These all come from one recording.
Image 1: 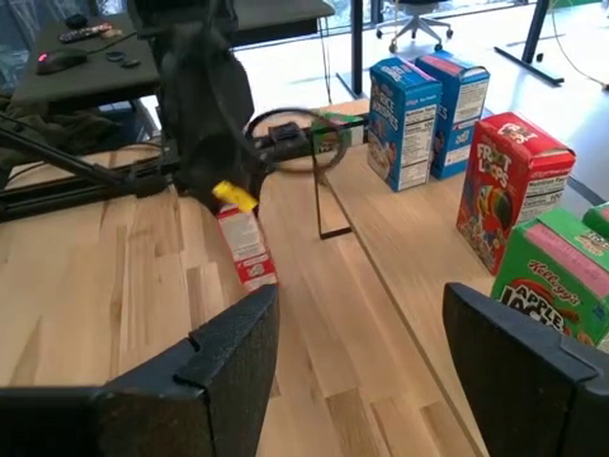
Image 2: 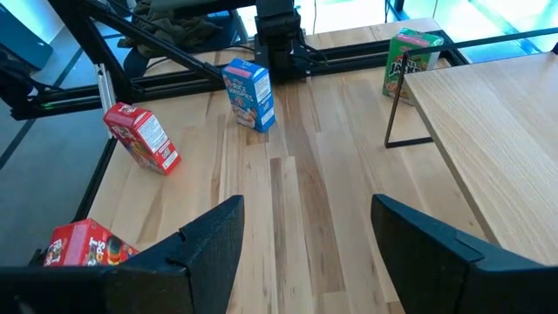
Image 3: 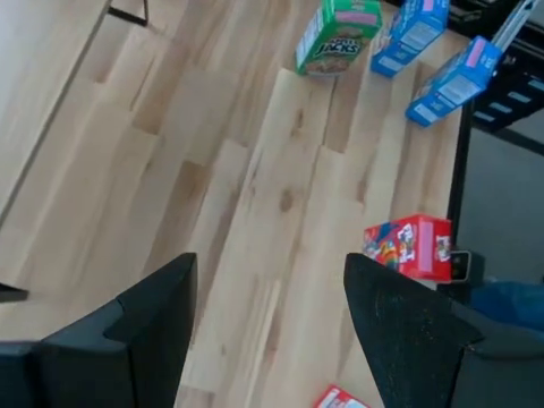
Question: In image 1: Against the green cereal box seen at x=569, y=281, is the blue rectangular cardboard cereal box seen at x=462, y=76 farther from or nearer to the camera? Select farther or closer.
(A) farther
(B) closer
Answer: A

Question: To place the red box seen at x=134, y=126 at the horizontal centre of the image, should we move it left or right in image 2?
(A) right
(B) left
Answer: A

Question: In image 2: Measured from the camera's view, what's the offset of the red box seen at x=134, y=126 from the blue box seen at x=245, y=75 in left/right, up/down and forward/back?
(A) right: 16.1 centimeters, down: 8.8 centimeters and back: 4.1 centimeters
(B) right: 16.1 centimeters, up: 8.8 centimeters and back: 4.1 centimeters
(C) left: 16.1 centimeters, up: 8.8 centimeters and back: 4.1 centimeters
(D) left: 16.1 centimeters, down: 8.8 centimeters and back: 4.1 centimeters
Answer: D

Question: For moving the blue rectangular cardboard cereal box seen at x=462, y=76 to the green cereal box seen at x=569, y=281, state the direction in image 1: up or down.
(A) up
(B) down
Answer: B

